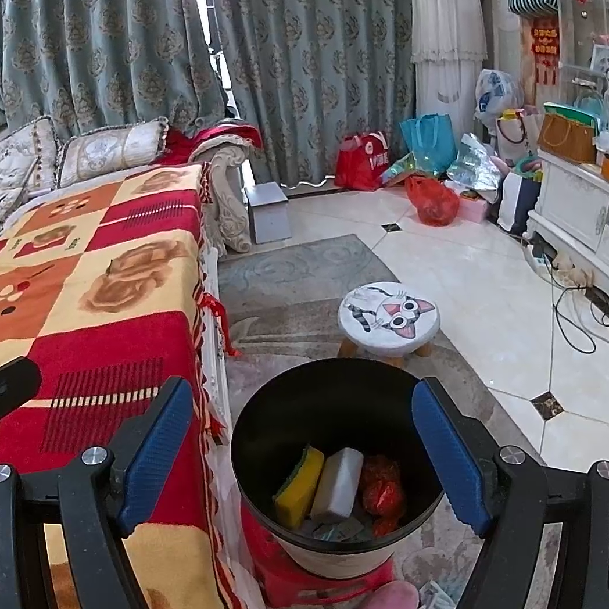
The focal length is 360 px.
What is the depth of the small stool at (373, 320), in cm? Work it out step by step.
True size: about 25.7 cm
Edges: (338, 314), (437, 332)
Size in the image = sqrt((437 - 338)^2 + (332 - 314)^2) = 101 px
Distance = focal length * true size / size in the image = 360 * 25.7 / 101 = 91.6 cm
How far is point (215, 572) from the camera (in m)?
0.199
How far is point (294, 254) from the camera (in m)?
1.526
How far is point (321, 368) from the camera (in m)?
0.370
